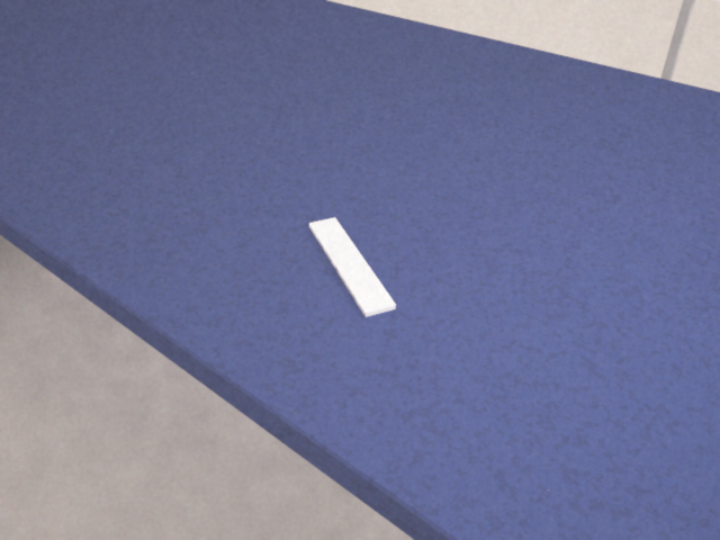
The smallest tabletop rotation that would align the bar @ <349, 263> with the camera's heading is 22°.
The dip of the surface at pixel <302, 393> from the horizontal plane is 0°.
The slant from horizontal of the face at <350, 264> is 0°.
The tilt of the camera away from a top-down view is 53°.
